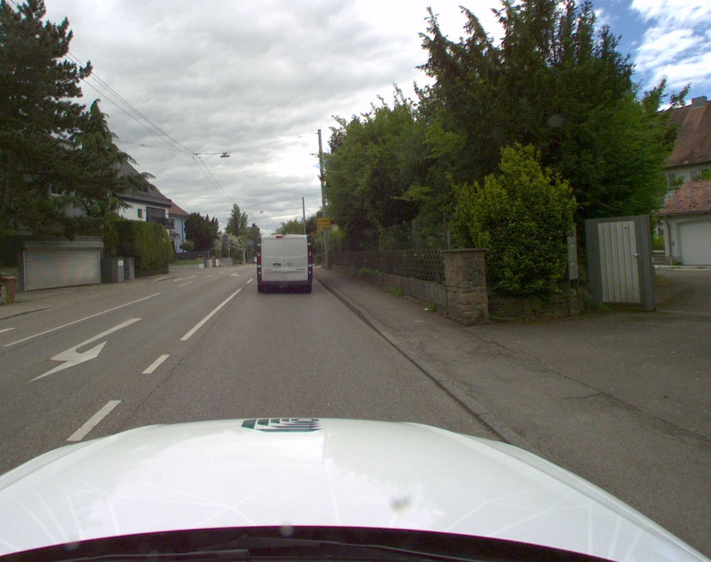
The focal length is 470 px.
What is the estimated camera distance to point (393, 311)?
10.1 meters

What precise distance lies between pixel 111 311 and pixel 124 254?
58.5 ft

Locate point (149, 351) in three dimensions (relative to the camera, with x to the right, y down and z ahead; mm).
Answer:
(-2988, 1035, 6572)

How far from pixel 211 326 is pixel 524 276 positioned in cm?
589

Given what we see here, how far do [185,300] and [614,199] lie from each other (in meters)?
11.2

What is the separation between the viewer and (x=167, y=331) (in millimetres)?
8282

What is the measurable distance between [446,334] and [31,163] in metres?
20.4

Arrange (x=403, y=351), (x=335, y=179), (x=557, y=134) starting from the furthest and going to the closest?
(x=335, y=179) > (x=557, y=134) > (x=403, y=351)

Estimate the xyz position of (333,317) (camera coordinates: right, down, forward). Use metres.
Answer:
(-0.52, 0.75, 10.19)

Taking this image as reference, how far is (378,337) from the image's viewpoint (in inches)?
318

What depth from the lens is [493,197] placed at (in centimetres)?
891

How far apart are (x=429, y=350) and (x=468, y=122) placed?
572cm

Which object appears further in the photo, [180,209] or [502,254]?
[180,209]

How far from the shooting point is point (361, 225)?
67.1 ft

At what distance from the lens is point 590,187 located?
10470 mm

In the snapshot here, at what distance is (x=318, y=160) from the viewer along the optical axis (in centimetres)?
1892

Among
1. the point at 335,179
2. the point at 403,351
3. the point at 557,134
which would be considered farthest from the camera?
the point at 335,179

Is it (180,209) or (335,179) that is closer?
(335,179)

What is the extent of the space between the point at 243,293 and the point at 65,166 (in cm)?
1184

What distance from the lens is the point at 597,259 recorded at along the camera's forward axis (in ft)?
33.8

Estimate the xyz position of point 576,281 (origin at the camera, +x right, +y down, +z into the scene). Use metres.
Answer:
(4.29, -0.03, 10.37)

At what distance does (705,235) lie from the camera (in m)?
26.6

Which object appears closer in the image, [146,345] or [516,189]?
[146,345]
